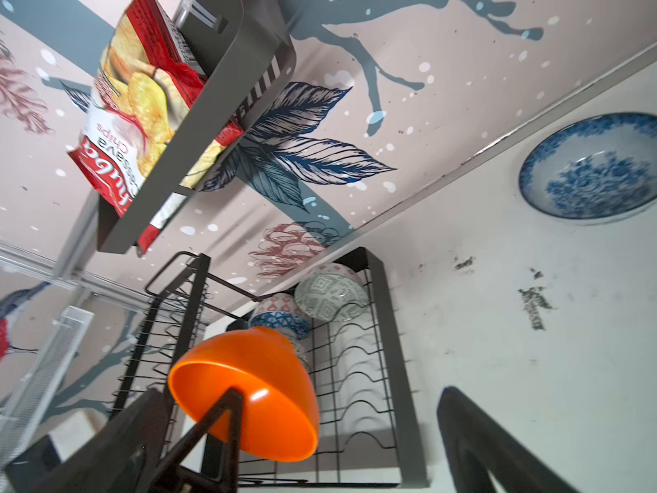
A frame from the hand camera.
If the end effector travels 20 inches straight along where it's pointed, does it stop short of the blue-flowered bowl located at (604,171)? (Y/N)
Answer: N
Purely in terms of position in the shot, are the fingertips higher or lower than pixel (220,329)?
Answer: Lower
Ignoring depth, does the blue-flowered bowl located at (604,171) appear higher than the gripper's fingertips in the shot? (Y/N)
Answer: Y
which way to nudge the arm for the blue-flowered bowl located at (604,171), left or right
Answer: Right
